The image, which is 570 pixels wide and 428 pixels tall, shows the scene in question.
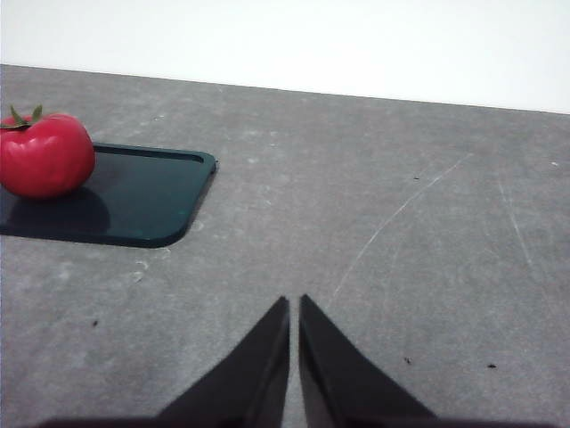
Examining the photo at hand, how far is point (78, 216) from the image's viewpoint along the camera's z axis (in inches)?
13.38

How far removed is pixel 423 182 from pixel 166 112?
0.36 metres

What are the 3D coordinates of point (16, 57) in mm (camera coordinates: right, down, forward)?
(-473, -267, 688)

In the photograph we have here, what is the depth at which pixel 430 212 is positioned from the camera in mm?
397

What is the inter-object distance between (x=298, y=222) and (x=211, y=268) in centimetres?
9.6

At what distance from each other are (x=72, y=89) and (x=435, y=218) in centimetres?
55.1

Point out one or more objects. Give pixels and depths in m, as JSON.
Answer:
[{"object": "black tray", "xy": [134, 201], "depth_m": 0.366}, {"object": "tomato", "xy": [44, 154], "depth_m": 0.322}]

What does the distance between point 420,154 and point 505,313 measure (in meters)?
0.27

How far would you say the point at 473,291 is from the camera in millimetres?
306

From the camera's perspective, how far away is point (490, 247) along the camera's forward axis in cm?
35.5

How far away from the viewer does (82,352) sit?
23.7 centimetres

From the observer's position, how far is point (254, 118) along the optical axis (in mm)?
574

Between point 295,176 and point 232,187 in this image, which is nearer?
point 232,187

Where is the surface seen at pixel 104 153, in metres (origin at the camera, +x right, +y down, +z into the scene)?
(-0.204, -0.064, 0.439)

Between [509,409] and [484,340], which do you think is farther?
[484,340]

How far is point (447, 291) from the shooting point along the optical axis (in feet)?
1.00

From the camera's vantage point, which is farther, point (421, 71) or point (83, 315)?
point (421, 71)

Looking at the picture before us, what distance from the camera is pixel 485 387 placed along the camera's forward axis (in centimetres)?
23.8
